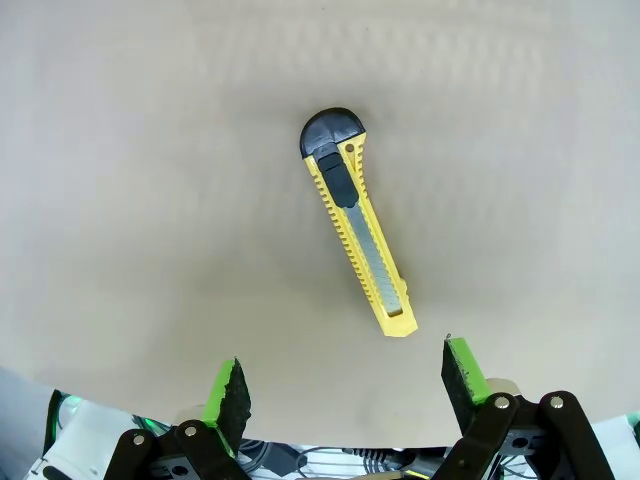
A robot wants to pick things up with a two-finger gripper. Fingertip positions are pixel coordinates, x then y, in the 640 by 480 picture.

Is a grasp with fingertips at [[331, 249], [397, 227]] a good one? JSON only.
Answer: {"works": true}

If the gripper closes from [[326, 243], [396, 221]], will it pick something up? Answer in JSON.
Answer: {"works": true}

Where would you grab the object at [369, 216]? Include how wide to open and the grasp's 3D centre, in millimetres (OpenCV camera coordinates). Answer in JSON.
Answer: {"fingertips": [[322, 242], [399, 221]], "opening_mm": 48, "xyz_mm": [25, -6, 212]}

